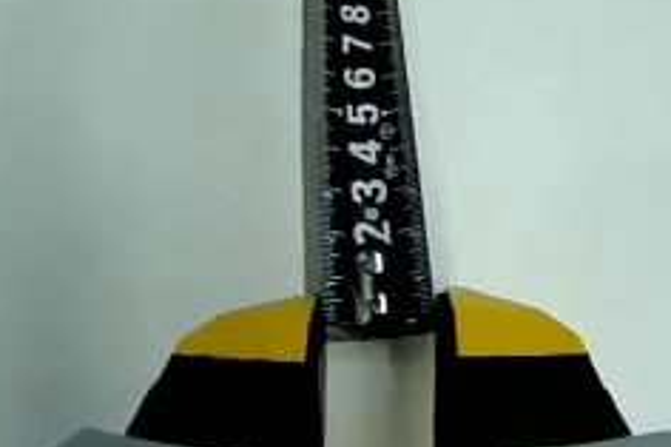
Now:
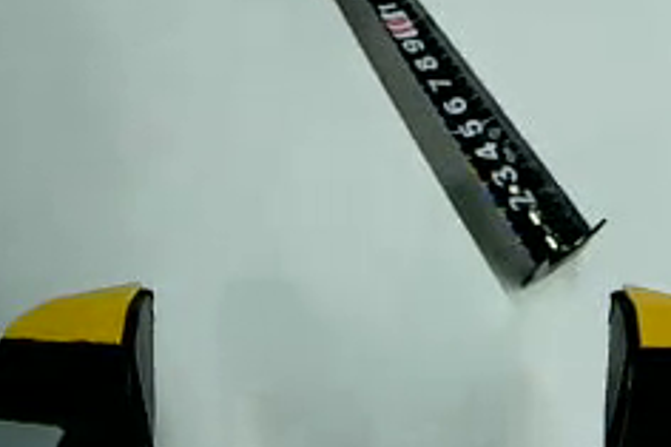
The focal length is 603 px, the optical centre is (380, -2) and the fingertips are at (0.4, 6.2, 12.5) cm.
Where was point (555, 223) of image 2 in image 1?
[398, 280]
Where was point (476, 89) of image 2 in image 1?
[395, 67]
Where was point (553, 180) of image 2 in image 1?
[418, 224]
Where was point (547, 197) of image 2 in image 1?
[404, 243]
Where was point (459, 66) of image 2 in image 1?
[391, 31]
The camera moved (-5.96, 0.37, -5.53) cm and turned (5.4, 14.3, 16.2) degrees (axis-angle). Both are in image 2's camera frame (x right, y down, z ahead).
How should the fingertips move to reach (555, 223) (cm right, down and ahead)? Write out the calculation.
In image 1: (398, 280)
Lens distortion: large, but it has little effect on this depth
Corrected for the turn = (398, 280) rotated by (-5.4, -14.3, -16.2) degrees = (337, 359)
Shift in x = 337 - 555 = -218 px
Pixels from centre = 337 - 380 = -43 px
Depth = (focal length * move right - pixels from centre * move ahead) / shift = (603 * (-5.96) - (-43) * (-5.53)) / (-218) = (-3593.88 - 237.79) / (-218) = -3831.67 / (-218) = 17.6 cm
Right of the camera: about 5.5 cm
Down from the camera: about 7.1 cm
Offset = (right, down, depth) - fingertips = (5.5, 7.1, 17.6) - (0.4, 6.2, 12.5) = (5.1, 0.9, 5.1) cm
Between the fingers? no
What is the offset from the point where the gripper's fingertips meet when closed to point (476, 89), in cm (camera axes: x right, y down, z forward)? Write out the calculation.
In image 1: (395, 67)
Lens distortion: small
Corrected for the turn = (395, 67) rotated by (-5.4, -14.3, -16.2) degrees = (271, 141)
Shift in x = 271 - 476 = -205 px
Pixels from centre = 271 - 380 = -109 px
Depth = (focal length * move right - pixels from centre * move ahead) / shift = (603 * (-5.96) - (-109) * (-5.53)) / (-205) = (-3593.88 - 602.77) / (-205) = -4196.65 / (-205) = 20.5 cm
Right of the camera = (x - centre x) * depth / focal length = (476 - 380) * 20.5 / 603 = 3.3 cm
Down from the camera = (y - centre y) * depth / focal length = (89 - (-2)) * 20.5 / 603 = 3.1 cm
Offset = (right, down, depth) - fingertips = (3.3, 3.1, 20.5) - (0.4, 6.2, 12.5) = (2.9, -3.1, 8.0) cm
Between the fingers? no
